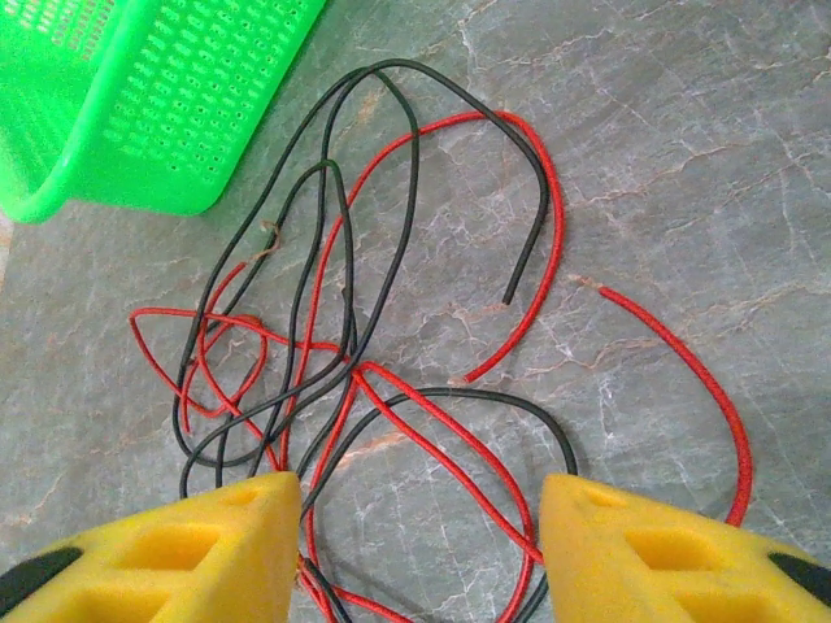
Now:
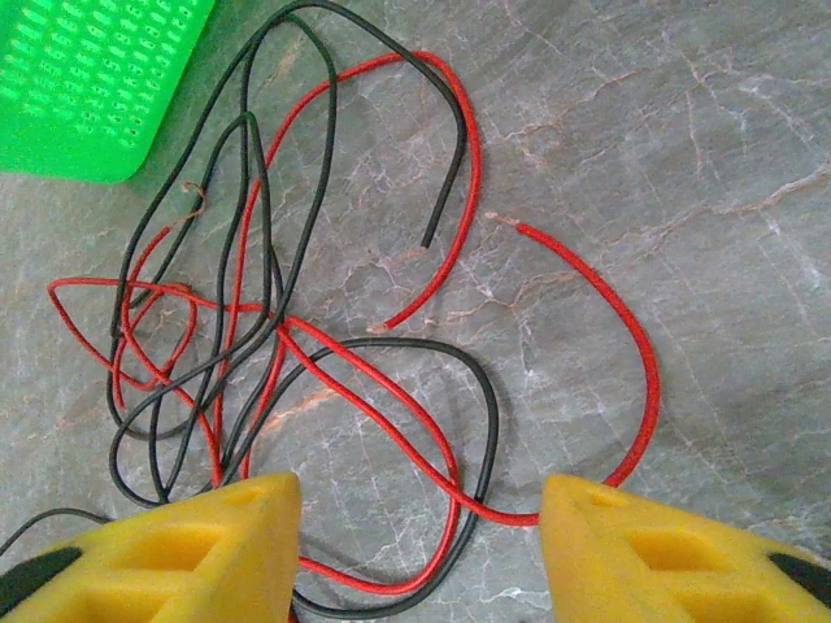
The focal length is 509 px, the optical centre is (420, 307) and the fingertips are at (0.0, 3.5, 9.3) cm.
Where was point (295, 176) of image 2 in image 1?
[371, 222]
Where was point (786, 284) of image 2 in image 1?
out of view
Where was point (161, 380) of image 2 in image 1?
[230, 410]
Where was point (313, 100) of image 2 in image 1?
[393, 151]
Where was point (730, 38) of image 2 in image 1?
[827, 121]
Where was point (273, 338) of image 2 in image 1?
[345, 378]
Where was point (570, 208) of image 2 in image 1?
[655, 275]
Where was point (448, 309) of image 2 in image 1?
[525, 365]
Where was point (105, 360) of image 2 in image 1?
[174, 384]
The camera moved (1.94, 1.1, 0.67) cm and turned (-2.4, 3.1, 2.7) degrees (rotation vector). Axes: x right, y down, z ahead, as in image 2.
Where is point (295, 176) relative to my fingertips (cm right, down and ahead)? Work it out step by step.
Match in image 1: (371, 222)
Lens distortion: small
Without the rotation = (371, 222) rotated by (2.4, -3.1, -2.7) degrees = (338, 202)
Parallax in x = 338 − 295 = 43 px
Pixels from centre = 338 − 420 = -82 px
Depth = (focal length × move right − pixels from centre × move ahead) ÷ parallax = (509 × 1.94 − (-82) × 0.67) ÷ 43 = (987.46 − (-54.94)) ÷ 43 = 1042.4 ÷ 43 = 24.2 cm
Right of the camera = (x − centre x) × depth ÷ focal length = (295 − 420) × 24.2 ÷ 509 = -5.9 cm
Down from the camera = (y − centre y) × depth ÷ focal length = (176 − 307) × 24.2 ÷ 509 = -6.2 cm
From the fingertips = (right, down, depth) − fingertips = (-5.9, -6.2, 24.2) − (0.0, 3.5, 9.3) = (-5.9, -9.7, 14.9) cm
Would the fingertips close on that exact spot? no
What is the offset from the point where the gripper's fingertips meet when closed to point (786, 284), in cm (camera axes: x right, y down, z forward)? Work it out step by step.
Match in image 1: out of view, so can't triangulate
Estimated depth ≈ 12.9 cm
Right of the camera = (x − centre x) × depth ÷ focal length = (786 − 420) × 12.9 ÷ 509 = 9.3 cm
Down from the camera = (y − centre y) × depth ÷ focal length = (284 − 307) × 12.9 ÷ 509 = -0.6 cm
From the fingertips = (right, down, depth) − fingertips = (9.3, -0.6, 12.9) − (0.0, 3.5, 9.3) = (9.3, -4.1, 3.6) cm
Would the fingertips close on that exact spot? no
